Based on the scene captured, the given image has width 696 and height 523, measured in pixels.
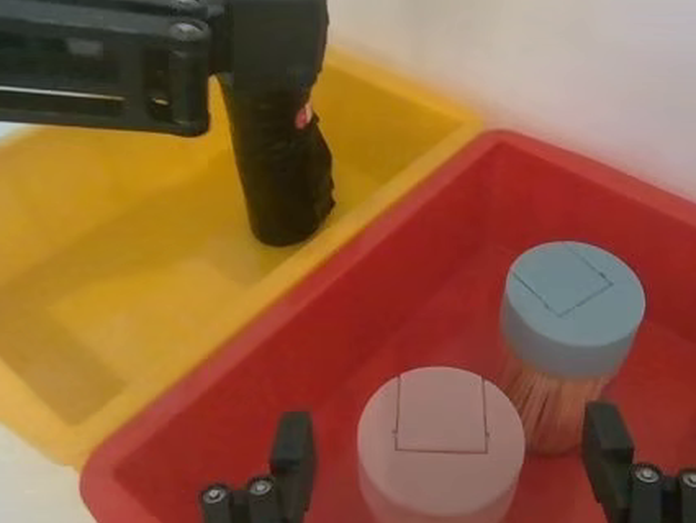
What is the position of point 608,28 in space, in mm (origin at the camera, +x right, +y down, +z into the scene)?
(122, -109, 292)

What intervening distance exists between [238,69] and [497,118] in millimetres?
205

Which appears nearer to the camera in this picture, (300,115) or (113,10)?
(113,10)

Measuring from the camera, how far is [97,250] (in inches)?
14.57

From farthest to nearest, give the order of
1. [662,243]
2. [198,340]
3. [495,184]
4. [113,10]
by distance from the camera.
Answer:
[495,184], [662,243], [198,340], [113,10]

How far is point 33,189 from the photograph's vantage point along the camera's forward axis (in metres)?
0.35

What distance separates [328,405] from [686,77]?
22.0cm

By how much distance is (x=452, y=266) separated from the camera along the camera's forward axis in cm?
33.3

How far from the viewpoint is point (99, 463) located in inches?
8.12

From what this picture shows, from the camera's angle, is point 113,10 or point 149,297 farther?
point 149,297

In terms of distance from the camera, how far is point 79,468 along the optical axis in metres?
0.21

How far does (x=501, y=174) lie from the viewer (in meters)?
0.33

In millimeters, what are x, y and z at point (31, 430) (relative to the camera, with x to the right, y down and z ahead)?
(-103, 56, 221)

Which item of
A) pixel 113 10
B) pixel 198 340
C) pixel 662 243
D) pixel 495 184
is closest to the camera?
pixel 113 10

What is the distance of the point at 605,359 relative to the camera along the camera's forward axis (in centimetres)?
21.3

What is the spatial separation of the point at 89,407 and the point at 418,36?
0.27 meters

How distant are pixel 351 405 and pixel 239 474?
0.06 metres

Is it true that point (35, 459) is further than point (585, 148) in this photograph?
No

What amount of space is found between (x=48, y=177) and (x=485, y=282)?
23.3cm

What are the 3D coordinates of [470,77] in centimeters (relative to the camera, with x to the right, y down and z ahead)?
(7.1, -10.6, 36.8)

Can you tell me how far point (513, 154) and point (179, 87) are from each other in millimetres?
184

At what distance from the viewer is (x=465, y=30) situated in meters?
0.35

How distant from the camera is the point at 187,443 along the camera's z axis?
0.745 ft
